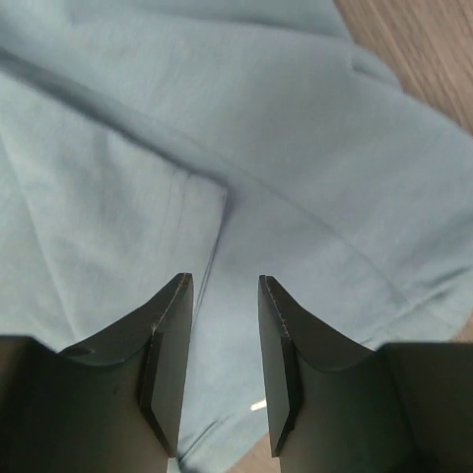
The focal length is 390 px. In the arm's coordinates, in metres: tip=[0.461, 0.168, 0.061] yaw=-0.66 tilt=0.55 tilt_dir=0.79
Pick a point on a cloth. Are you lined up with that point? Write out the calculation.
Cloth: at (93, 130)
Where the gripper would land: (219, 246)
Offset right in the picture ≈ -0.054 m
Offset up in the picture ≈ 0.055 m
Picture right, in the arm's axes = (cos(yaw), sin(yaw)) = (cos(-0.66), sin(-0.66)) = (0.790, -0.613)
Picture up, in the arm's axes = (-sin(yaw), cos(yaw)) = (0.613, 0.790)
Move = offset right * picture right + offset up * picture up = -0.054 * (0.790, -0.613) + 0.055 * (0.613, 0.790) = (-0.009, 0.077) m
New position = tip + move = (0.461, 0.168) + (-0.009, 0.077) = (0.452, 0.245) m
Distance to move = sqrt((-0.009)^2 + 0.077^2) = 0.078 m
Lined up (within 0.02 m)? 0.078 >= 0.02, so no
